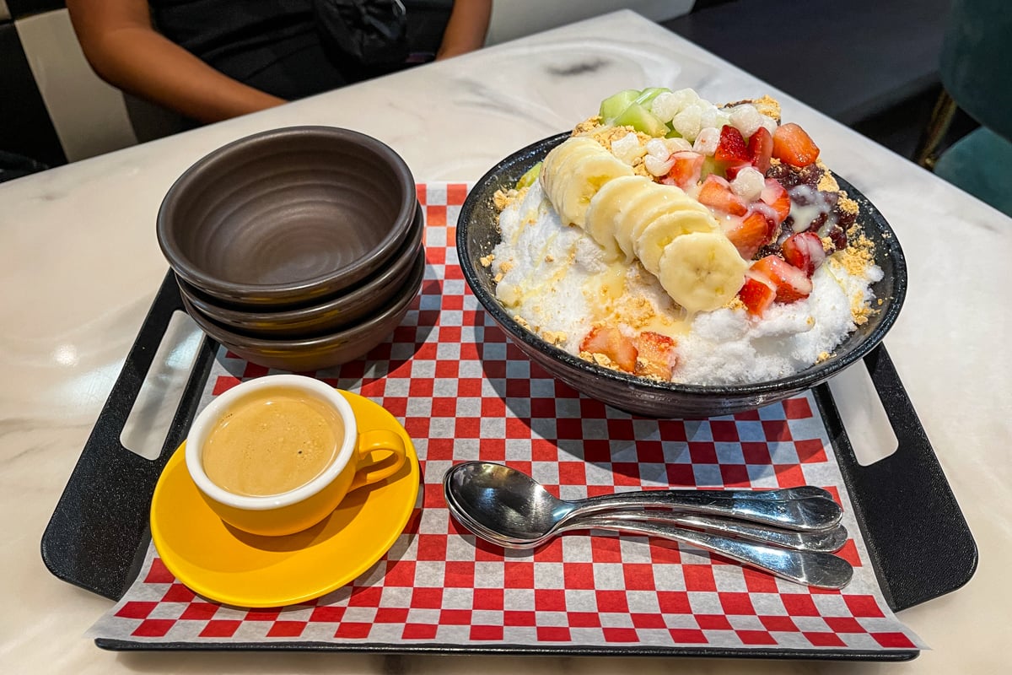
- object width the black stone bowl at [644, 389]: 20 centimeters
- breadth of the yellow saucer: 12 centimeters
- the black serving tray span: 44 centimeters
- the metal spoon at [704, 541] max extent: 20 centimeters
